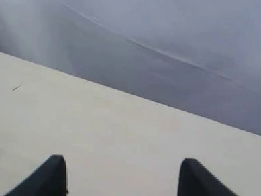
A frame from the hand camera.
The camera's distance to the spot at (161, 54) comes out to 87 cm.
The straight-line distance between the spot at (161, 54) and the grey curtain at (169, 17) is 11 cm.
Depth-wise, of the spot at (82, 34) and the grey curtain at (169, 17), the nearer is the grey curtain at (169, 17).
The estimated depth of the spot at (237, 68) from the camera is 81 cm.
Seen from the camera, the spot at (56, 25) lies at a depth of 94 cm.
